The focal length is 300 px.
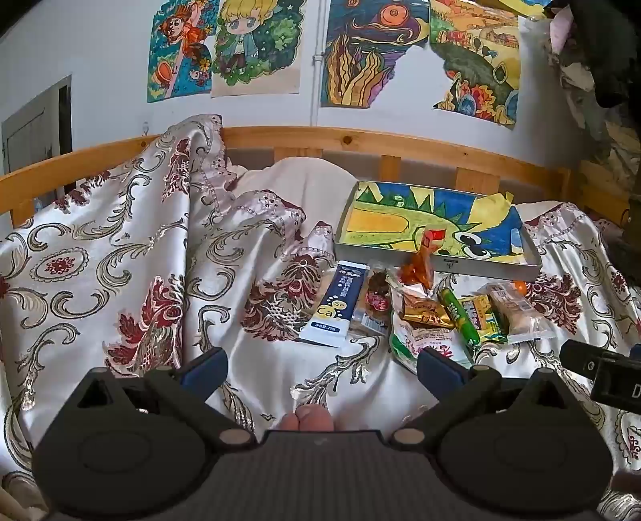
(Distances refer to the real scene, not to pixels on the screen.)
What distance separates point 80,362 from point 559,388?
0.316m

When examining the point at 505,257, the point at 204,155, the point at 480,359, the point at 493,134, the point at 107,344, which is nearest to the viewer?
the point at 107,344

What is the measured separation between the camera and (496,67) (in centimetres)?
52.7

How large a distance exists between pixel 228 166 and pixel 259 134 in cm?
12.0

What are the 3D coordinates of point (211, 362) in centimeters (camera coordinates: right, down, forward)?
(-4.6, 3.5, 11.5)

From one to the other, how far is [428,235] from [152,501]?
0.382 meters

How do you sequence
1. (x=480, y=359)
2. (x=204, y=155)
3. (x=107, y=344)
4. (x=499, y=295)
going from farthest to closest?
(x=204, y=155), (x=499, y=295), (x=480, y=359), (x=107, y=344)

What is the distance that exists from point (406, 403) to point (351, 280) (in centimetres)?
18.5

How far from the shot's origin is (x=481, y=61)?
53.0 cm

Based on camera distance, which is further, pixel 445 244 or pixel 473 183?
pixel 473 183

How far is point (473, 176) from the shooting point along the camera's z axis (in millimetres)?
627

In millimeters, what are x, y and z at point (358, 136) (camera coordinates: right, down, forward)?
(84, -330, 634)

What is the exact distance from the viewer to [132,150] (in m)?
0.506

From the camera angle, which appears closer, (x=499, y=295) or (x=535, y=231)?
(x=499, y=295)

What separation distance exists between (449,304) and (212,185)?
463 millimetres

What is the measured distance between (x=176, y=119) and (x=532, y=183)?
3.336 ft

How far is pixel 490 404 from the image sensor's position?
7.7cm

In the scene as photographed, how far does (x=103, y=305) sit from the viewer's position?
0.837 feet

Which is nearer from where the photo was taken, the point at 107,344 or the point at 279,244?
the point at 107,344

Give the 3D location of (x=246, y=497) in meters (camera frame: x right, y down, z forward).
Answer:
(-0.014, 0.039, 0.041)

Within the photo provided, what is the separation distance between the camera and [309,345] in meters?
0.276

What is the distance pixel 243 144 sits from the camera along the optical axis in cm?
68.2

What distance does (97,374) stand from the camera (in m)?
0.072
